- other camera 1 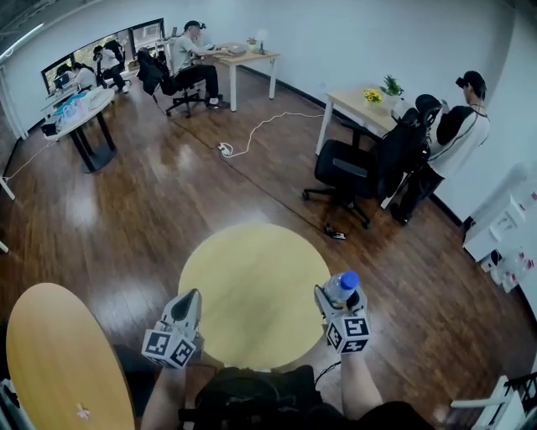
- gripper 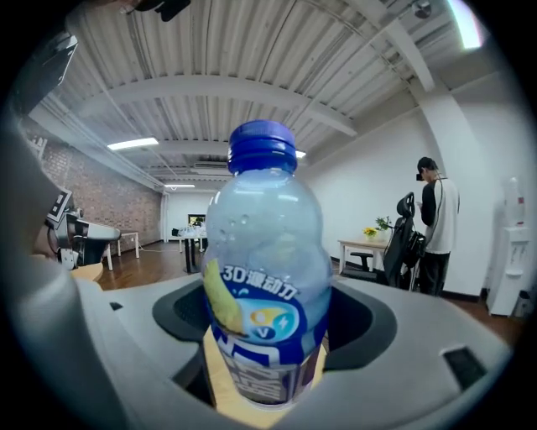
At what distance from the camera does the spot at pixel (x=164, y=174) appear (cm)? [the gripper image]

344 cm

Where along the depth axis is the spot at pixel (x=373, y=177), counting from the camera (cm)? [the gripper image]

174 cm

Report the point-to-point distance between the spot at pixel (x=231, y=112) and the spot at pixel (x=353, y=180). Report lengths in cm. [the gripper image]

252 cm

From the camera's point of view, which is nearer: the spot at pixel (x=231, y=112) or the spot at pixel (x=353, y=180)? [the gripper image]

The spot at pixel (x=231, y=112)

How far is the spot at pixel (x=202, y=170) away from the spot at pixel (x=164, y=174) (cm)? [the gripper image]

155 cm

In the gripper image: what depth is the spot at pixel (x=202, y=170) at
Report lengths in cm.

334 cm

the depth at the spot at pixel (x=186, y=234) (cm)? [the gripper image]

195 cm

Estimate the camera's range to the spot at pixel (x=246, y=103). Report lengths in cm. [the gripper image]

163 cm

